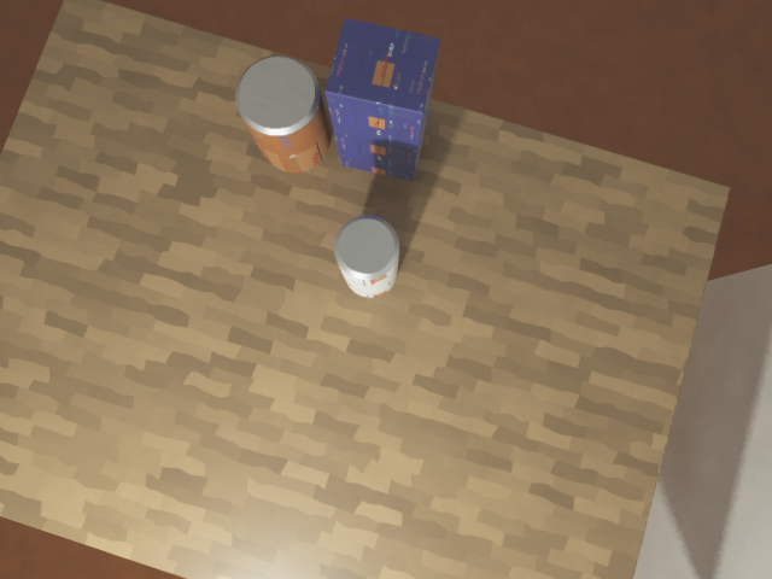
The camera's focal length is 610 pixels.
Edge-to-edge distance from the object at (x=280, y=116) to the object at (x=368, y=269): 4 inches
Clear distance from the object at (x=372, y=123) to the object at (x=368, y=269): 3 inches
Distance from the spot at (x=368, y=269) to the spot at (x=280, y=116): 6 inches
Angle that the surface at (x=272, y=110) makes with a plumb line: 90 degrees
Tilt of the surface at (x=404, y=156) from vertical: 0 degrees
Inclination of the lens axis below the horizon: 83 degrees
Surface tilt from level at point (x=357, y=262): 0 degrees
